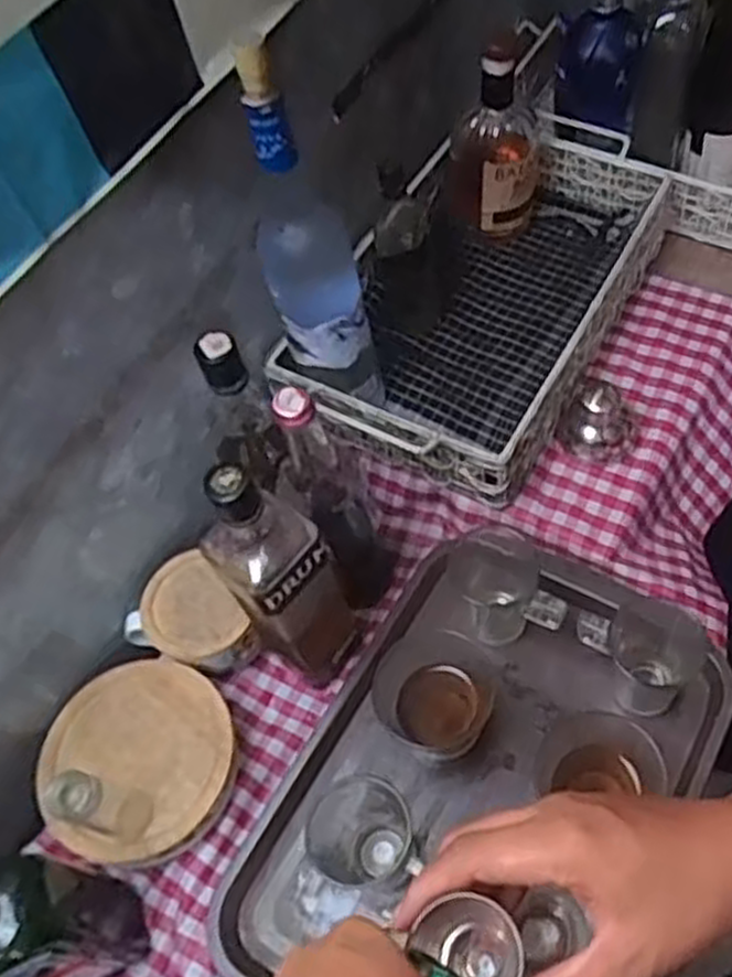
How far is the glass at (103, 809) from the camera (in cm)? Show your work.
Edge pixels: (46, 787), (149, 824)
Actual size ≈ 8.0 cm
Size in the image = √((149 − 46)² + (824 − 787)²) = 109 px
Focal length ≈ 850 px
Depth = focal length × actual size ÷ size in the image = 850 × 8.0 ÷ 109 = 62.4 cm
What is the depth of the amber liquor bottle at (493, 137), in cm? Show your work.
Edge pixels: (506, 36), (491, 240)
Actual size ≈ 21.3 cm
Size in the image = √((506 − 491)² + (240 − 36)²) = 205 px
Depth = focal length × actual size ÷ size in the image = 850 × 21.3 ÷ 205 = 88.3 cm
